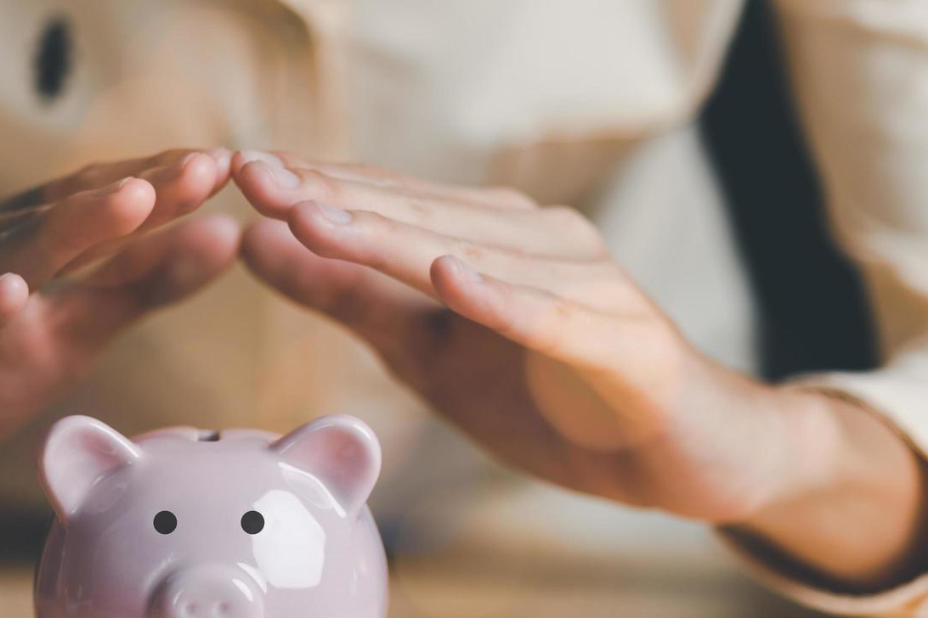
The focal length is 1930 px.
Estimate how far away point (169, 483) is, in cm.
48.4
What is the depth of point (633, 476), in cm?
58.8
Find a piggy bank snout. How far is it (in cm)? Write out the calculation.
Pixel: (207, 611)
Endpoints: (150, 608), (264, 615)
Size in pixels = sqrt((264 - 150)**2 + (615 - 608)**2) = 114 px
Real size ~ 2.8 cm
Depth = focal length * real size / size in pixels = 1930 * 2.8 / 114 = 47.4 cm
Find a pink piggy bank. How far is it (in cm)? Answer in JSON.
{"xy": [211, 589], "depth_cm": 46.9}
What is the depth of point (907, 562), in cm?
64.8
